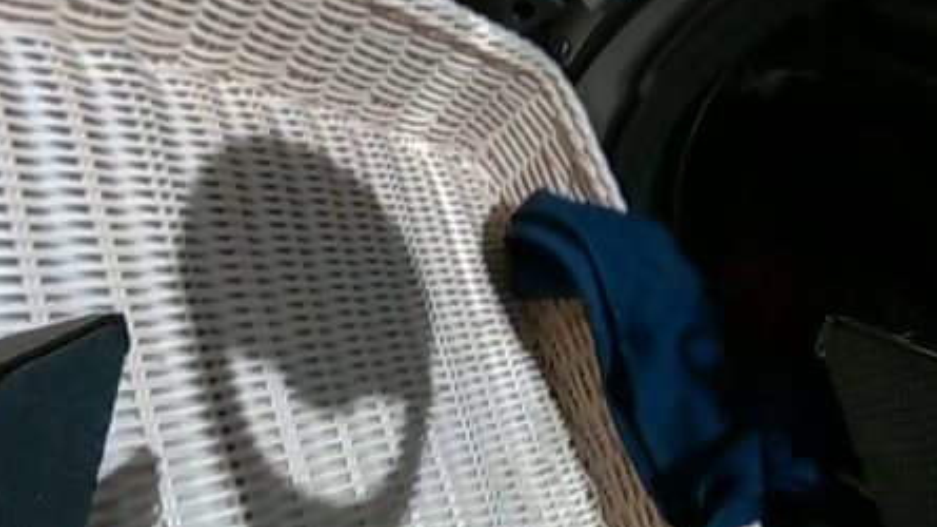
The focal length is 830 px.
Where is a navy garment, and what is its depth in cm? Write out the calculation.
Position in the image: (708, 464)
Endpoints: (547, 191), (760, 515)
Span in pixels = sqrt((760 - 547)^2 + (515 - 191)^2) = 388 px
True span: about 17.6 cm
Distance from the camera = focal length * true span / span in pixels = 830 * 17.6 / 388 = 37.6 cm
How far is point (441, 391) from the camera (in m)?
0.346
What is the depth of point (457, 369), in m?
0.362
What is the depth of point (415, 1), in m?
0.333
